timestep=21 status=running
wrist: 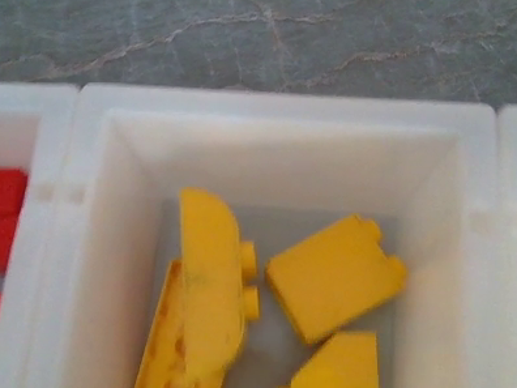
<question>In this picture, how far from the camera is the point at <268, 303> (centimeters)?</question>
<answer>Approximately 20.4cm.</answer>
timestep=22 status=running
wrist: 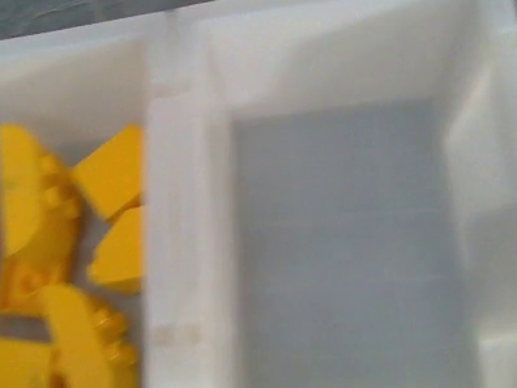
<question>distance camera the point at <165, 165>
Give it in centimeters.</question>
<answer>The camera is 17.8cm from the point at <165, 165>.</answer>
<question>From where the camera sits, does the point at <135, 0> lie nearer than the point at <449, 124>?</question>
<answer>no</answer>
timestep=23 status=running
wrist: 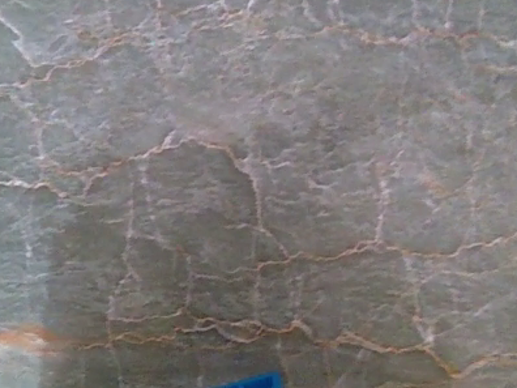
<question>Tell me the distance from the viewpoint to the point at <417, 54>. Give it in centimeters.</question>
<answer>I'd estimate 9.9cm.</answer>
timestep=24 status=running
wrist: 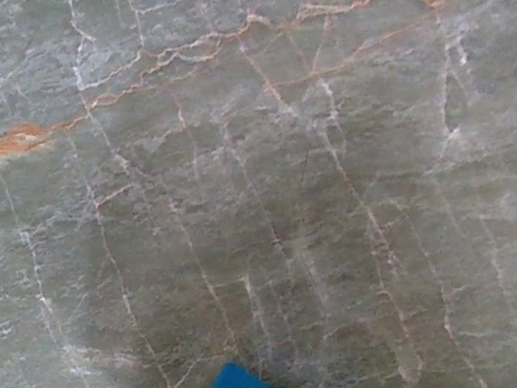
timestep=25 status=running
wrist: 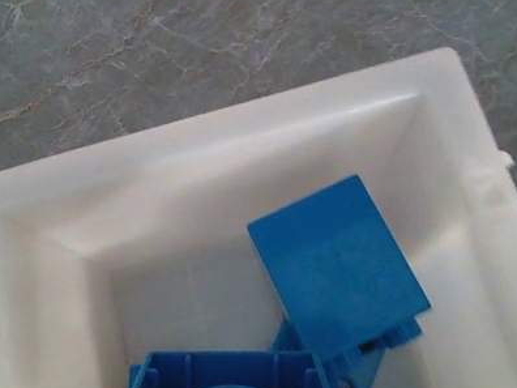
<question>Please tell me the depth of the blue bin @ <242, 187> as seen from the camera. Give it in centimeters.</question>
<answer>Looks like 13.4cm.</answer>
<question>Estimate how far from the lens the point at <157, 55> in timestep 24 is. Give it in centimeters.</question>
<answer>10.3cm.</answer>
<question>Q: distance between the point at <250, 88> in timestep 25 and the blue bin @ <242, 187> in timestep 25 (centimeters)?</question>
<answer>Roughly 8.6cm.</answer>
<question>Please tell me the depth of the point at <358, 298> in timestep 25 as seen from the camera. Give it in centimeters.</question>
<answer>About 12.3cm.</answer>
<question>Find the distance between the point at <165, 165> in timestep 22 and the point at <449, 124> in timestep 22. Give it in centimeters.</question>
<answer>I'd say 13.1cm.</answer>
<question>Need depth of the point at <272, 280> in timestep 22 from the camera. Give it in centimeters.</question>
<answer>The depth is 23.6cm.</answer>
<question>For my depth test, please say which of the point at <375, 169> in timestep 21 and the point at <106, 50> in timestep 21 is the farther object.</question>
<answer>That would be the point at <106, 50> in timestep 21.</answer>
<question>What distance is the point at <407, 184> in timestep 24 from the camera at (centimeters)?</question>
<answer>I'd estimate 9.7cm.</answer>
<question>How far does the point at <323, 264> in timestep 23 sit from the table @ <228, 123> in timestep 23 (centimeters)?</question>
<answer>Just about 3.3cm.</answer>
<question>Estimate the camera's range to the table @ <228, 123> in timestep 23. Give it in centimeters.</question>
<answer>Somewhere near 10.0cm.</answer>
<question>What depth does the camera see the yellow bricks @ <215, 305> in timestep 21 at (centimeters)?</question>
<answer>Maybe 16.1cm.</answer>
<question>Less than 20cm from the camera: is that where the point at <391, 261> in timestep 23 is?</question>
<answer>yes</answer>
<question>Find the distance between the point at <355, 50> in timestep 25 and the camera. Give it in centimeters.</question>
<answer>Its depth is about 21.1cm.</answer>
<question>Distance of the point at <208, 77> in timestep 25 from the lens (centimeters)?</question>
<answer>Maybe 21.2cm.</answer>
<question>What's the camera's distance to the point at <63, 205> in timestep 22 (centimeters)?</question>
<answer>Looks like 22.7cm.</answer>
